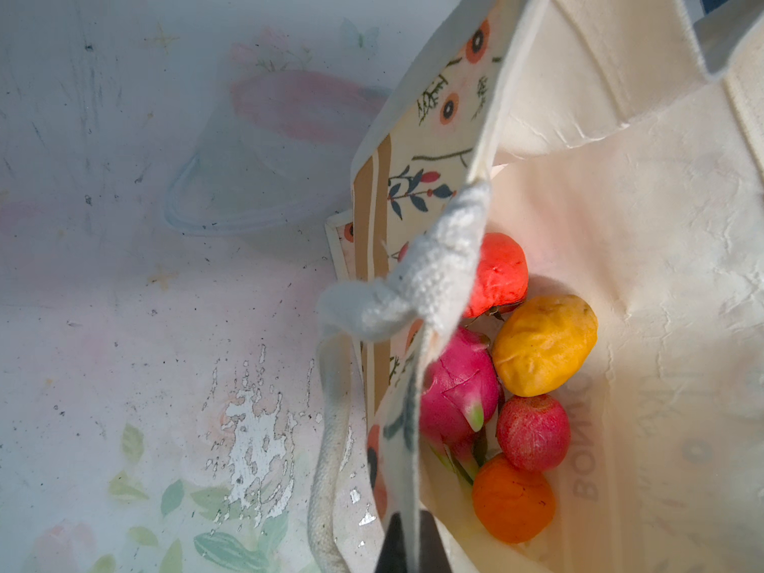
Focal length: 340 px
Query: Does the green leaf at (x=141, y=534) need to move down or up in the image so that it reaches the red apple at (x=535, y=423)?
Result: up
Query: In the picture, is the green leaf further left or further right than the orange at (x=514, y=503)?
Result: left
Query: Which way in the image, up or down, should the robot move the green leaf to put it at the pink dragon fruit at (x=460, y=398)?
Result: up
